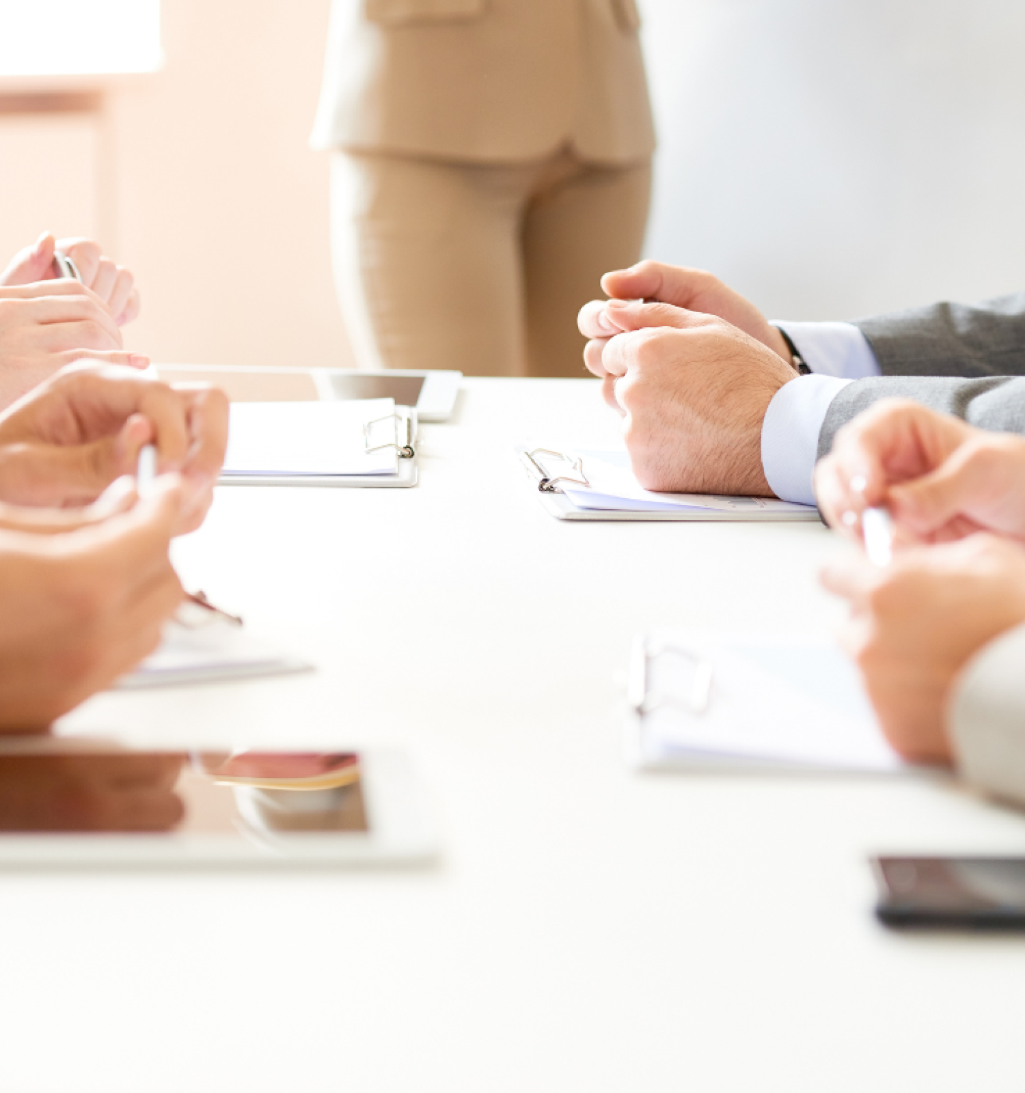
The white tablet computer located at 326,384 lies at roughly 1.5 metres from the camera.
